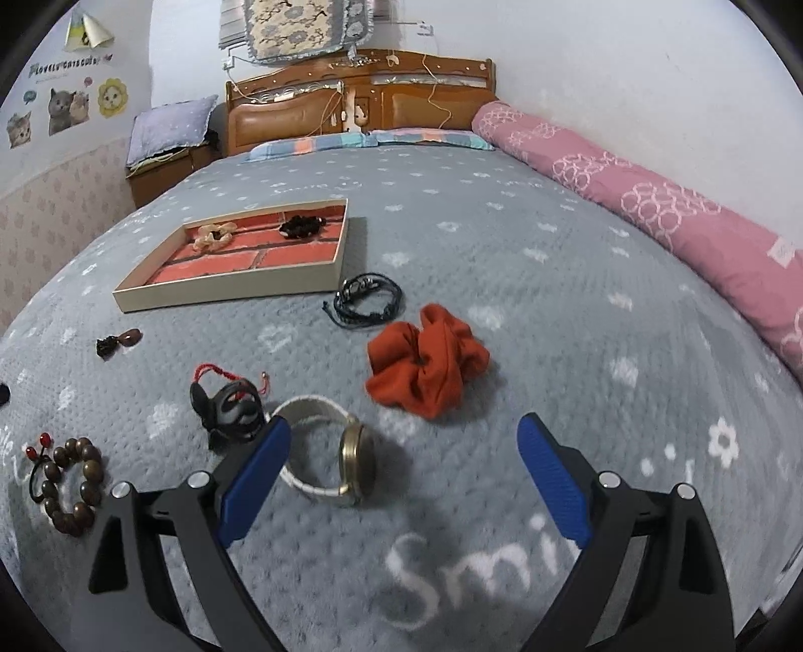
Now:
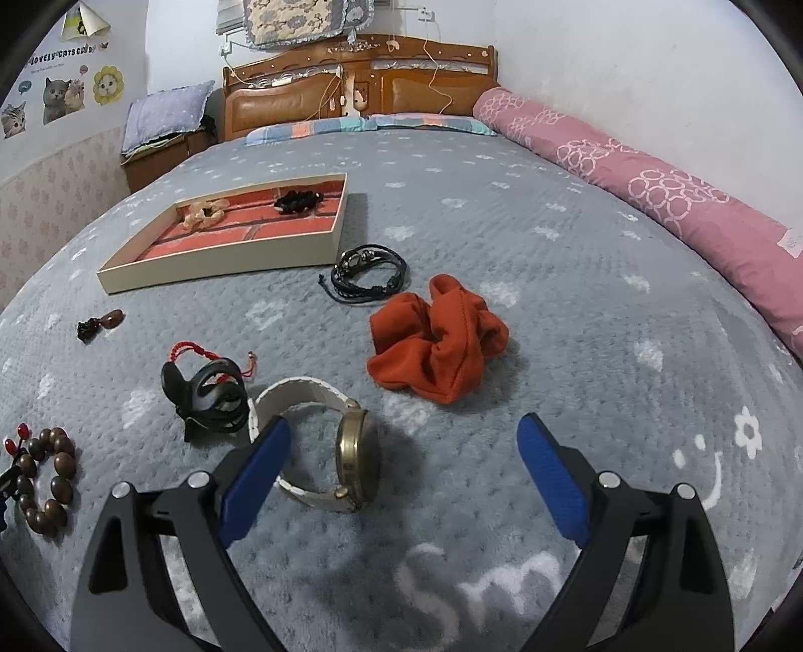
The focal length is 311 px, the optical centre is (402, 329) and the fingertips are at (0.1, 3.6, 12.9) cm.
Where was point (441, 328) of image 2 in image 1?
[427, 355]
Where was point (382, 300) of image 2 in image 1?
[379, 325]
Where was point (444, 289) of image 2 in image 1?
[433, 318]
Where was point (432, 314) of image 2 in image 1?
[420, 342]
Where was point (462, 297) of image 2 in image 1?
[445, 328]
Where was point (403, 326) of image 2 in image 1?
[396, 352]
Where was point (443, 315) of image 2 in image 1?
[429, 343]
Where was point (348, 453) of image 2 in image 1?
[348, 459]
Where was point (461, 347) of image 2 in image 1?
[443, 372]
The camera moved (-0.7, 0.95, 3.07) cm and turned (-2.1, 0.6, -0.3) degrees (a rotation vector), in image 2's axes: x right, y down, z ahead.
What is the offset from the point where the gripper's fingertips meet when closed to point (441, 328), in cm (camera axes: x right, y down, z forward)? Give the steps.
Same point in image 1: (427, 355)
Lens distortion: small
Corrected for the turn = (427, 355) rotated by (2.1, -0.6, 0.3) degrees = (424, 344)
Parallax in x = 424 − 441 = -17 px
Pixels from centre = 424 − 402 = 22 px
Depth = (focal length × move right − pixels from centre × move ahead) ÷ parallax = (311 × (-0.7) − 22 × 3.07) ÷ (-17) = (-217.7 − 67.54) ÷ (-17) = -285.24 ÷ (-17) = 16.8 cm
Right of the camera = (x − centre x) × depth ÷ focal length = (441 − 402) × 16.8 ÷ 311 = 2.1 cm
Down from the camera = (y − centre y) × depth ÷ focal length = (328 − 329) × 16.8 ÷ 311 = -0.1 cm
From the fingertips = (right, down, depth) − fingertips = (2.1, -0.1, 16.8) − (0.1, 3.6, 12.9) = (2.0, -3.7, 3.9) cm
Between the fingers? no
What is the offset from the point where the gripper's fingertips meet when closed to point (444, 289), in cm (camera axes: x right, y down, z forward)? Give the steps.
Same point in image 1: (433, 318)
Lens distortion: small
Corrected for the turn = (433, 318) rotated by (2.1, -0.6, 0.3) degrees = (430, 307)
Parallax in y = 307 − 289 = 18 px
Pixels from centre = 307 − 329 = -22 px
Depth = (focal length × move down − pixels from centre × move ahead) ÷ parallax = (311 × 0.95 − (-22) × 3.07) ÷ 18 = (295.45 − (-67.54)) ÷ 18 = 362.99 ÷ 18 = 20.2 cm
Right of the camera = (x − centre x) × depth ÷ focal length = (444 − 402) × 20.2 ÷ 311 = 2.7 cm
Down from the camera = (y − centre y) × depth ÷ focal length = (289 − 329) × 20.2 ÷ 311 = -2.6 cm
From the fingertips = (right, down, depth) − fingertips = (2.7, -2.6, 20.2) − (0.1, 3.6, 12.9) = (2.6, -6.2, 7.3) cm
Between the fingers? no
